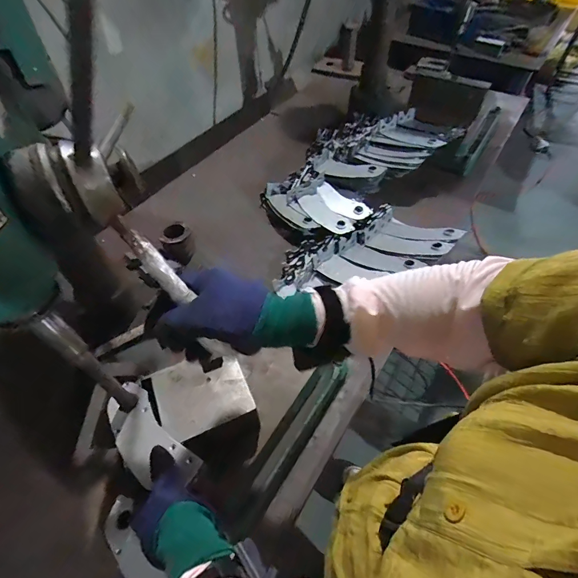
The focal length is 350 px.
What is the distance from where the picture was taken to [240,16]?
1423 millimetres

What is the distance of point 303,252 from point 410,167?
0.39 metres

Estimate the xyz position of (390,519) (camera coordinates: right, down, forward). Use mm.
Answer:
(93, 211, 322)

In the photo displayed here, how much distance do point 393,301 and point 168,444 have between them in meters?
0.34

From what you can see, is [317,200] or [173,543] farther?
[317,200]

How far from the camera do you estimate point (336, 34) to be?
157.8cm

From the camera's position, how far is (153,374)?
0.53 m

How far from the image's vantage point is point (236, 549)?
0.39 metres

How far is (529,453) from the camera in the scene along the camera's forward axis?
21.0 cm

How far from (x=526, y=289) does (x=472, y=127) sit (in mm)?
994

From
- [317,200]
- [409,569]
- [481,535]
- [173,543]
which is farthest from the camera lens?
[317,200]

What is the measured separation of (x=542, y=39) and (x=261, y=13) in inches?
48.34

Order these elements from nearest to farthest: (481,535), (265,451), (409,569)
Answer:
(481,535)
(409,569)
(265,451)

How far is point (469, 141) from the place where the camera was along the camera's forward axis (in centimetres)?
103.3

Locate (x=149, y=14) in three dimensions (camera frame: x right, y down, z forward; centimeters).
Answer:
(-59.7, -117.8, 150.9)

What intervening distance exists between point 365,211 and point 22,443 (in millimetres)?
863

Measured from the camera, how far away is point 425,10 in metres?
1.57

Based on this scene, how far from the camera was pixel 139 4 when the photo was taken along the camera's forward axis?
1.50m

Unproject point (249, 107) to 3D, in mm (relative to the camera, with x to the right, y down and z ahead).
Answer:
(-199, -910, 1765)

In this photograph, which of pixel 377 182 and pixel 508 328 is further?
pixel 377 182

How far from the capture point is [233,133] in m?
1.83

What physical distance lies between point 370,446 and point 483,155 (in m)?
1.06

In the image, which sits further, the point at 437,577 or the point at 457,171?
the point at 457,171
